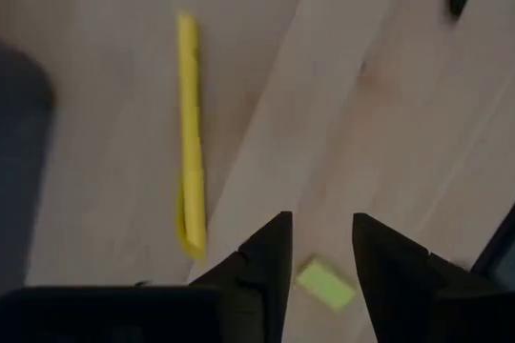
In this image, is the small stubby yellow eraser block narrower than 0.04 m? True or false? True.
Let me know the depth of the small stubby yellow eraser block. 0.223 m.
